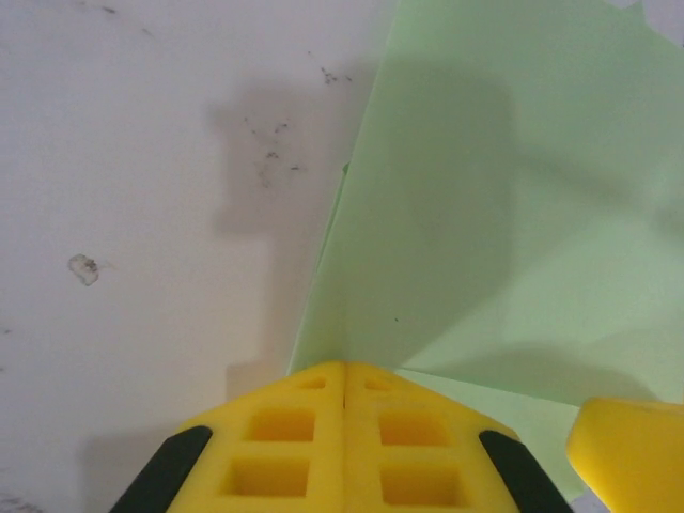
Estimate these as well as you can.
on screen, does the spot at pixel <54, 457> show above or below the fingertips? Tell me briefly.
In the photo, the spot at pixel <54, 457> is below the fingertips.
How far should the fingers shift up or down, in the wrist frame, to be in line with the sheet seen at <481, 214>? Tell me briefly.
Around 3.2 cm up, I think.
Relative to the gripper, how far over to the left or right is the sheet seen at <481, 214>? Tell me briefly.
3.2 cm to the right, more or less.
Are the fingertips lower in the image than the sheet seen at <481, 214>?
Yes.
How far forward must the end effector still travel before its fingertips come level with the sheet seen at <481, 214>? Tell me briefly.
Approximately 2.4 cm.
